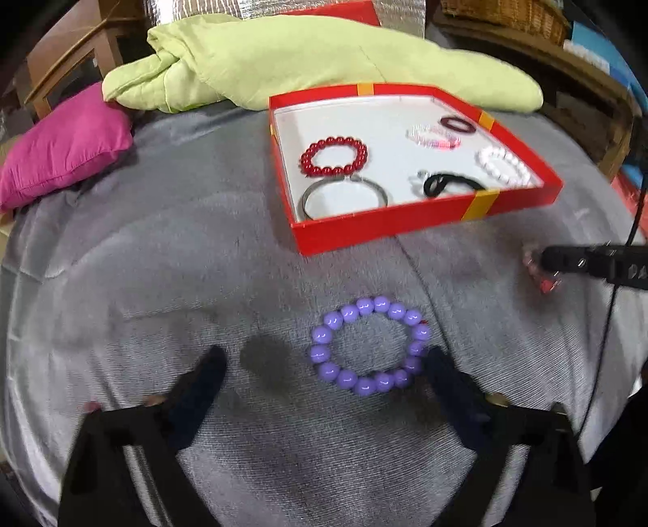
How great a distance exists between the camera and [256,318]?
135mm

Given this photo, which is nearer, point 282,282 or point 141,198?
point 282,282

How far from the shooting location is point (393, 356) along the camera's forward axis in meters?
0.119

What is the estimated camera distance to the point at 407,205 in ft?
0.454

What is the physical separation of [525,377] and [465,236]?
0.104 meters

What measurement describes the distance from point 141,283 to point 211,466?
0.141 metres

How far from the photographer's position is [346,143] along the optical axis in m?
0.217

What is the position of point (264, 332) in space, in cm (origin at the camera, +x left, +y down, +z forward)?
(3.2, 2.9, 13.0)

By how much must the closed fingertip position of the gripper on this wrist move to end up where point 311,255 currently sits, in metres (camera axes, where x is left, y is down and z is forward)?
(0.008, -0.049, 0.026)

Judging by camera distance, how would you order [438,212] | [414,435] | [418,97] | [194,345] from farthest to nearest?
1. [418,97]
2. [438,212]
3. [194,345]
4. [414,435]

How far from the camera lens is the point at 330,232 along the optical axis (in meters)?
0.145

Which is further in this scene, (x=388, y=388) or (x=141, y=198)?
(x=141, y=198)

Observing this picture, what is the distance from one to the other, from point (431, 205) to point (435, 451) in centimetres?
14.1

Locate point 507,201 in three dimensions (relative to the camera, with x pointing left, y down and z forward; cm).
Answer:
(-14.5, -6.0, 15.1)

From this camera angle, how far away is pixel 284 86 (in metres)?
0.285

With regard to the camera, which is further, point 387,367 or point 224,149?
point 224,149

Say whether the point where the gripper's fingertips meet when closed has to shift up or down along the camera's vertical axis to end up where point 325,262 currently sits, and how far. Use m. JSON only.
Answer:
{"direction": "up", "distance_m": 0.044}

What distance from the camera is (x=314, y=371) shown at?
11.8 centimetres

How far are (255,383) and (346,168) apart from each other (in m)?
0.172

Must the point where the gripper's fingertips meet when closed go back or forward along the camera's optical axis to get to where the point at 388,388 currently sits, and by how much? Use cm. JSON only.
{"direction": "back", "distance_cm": 2.4}

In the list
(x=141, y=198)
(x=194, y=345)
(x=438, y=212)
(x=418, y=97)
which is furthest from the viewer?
(x=418, y=97)

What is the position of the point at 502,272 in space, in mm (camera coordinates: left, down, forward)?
(-121, -4, 136)

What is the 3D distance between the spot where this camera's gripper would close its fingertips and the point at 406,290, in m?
0.056

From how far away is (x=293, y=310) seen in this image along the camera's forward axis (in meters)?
0.136

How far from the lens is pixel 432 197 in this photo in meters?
0.171

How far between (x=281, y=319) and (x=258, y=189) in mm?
124

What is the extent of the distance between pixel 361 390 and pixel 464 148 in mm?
257
